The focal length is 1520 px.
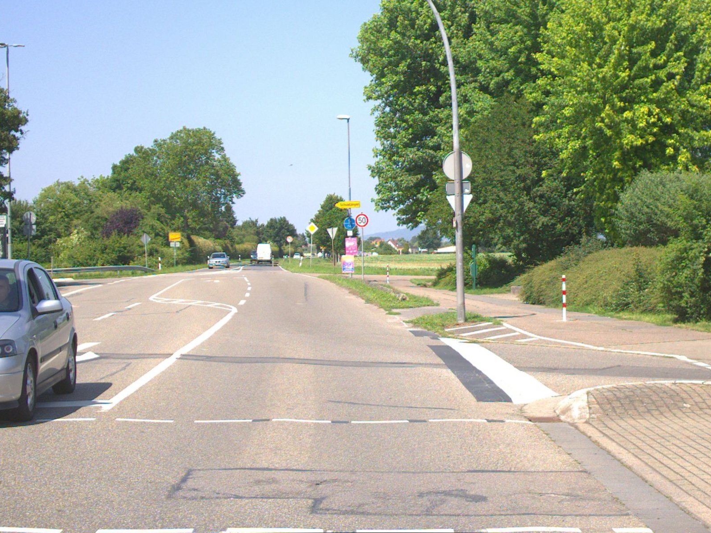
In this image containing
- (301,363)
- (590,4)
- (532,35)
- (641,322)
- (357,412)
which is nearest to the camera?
(357,412)

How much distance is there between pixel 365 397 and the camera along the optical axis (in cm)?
1538

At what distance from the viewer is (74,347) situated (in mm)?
14885

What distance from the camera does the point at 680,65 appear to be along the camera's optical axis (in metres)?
52.6

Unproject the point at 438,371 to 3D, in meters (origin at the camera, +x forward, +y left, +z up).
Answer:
(18.51, -1.01, -1.27)

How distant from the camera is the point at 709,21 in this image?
52814 millimetres

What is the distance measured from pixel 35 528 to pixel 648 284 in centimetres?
2660

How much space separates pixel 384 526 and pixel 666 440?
4179mm

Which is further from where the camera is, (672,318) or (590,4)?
(590,4)

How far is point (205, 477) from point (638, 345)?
1401 cm

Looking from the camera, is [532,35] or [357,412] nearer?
[357,412]

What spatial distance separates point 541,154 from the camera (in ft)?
187

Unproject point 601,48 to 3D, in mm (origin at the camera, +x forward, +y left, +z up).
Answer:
(53028, -8583, 7580)

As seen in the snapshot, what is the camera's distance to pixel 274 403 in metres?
14.7

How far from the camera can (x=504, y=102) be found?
6121 centimetres

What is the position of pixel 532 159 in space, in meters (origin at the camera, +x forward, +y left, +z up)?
(57.58, -6.71, 4.03)

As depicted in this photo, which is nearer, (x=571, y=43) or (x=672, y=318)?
(x=672, y=318)

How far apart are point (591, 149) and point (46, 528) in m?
47.6

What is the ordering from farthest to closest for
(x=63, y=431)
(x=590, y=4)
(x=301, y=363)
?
1. (x=590, y=4)
2. (x=301, y=363)
3. (x=63, y=431)

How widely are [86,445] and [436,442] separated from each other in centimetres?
269

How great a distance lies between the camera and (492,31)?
6399 cm

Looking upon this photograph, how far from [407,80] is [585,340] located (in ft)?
144

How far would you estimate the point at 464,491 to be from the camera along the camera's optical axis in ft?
31.2
